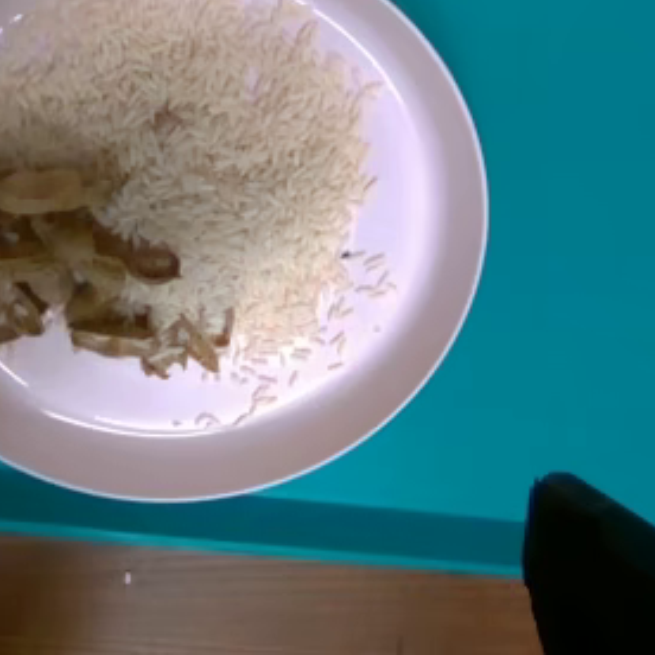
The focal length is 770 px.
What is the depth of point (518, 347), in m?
0.278
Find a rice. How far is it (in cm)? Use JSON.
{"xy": [162, 84], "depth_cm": 21.6}
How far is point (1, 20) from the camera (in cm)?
20.5
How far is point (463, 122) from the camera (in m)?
0.218
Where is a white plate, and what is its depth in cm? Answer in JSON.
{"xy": [119, 433], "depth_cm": 26.7}
